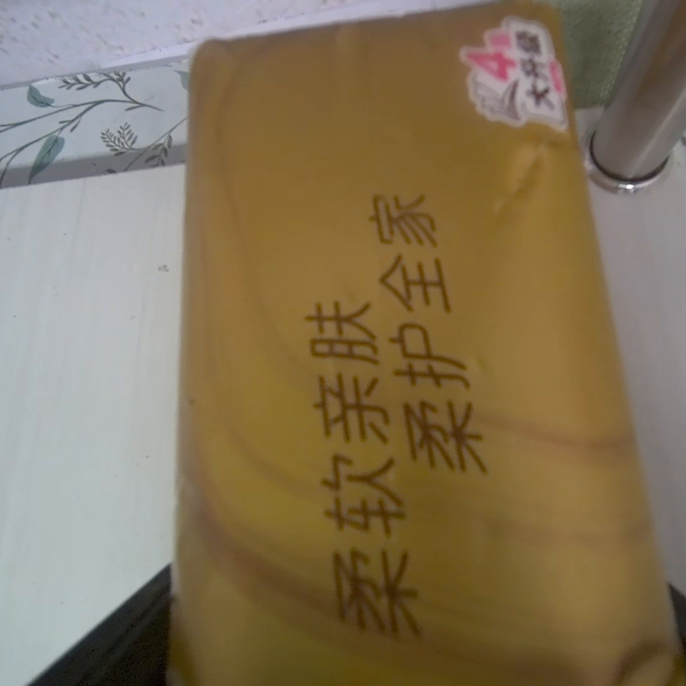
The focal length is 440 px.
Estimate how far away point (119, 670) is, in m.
0.068
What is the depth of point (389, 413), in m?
0.061
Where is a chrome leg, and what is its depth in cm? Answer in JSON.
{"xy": [660, 62], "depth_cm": 11.6}
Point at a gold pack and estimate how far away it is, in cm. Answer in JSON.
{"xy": [381, 365], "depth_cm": 6.3}
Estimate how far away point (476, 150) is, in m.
0.075
